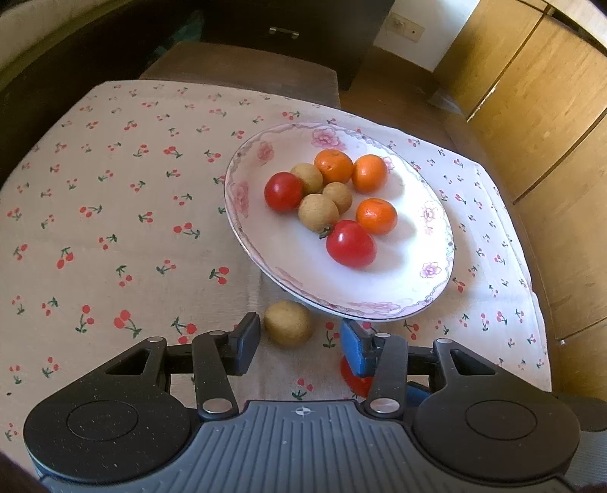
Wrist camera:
Seen from the camera, the spot at (248, 192) lies at a depth of 195 mm.
Between the spot at (267, 376) and the spot at (476, 382), the one that comes first in depth is the spot at (476, 382).
Looking at the spot at (478, 227) and the spot at (155, 150), the camera sits closer to the spot at (155, 150).
In camera coordinates, the spot at (417, 305) has a depth of 171 mm.
From where the picture was taken, the spot at (257, 396) is about 150 mm away.
The segment joining the spot at (267, 376) and the spot at (155, 150) has a length of 203 mm.
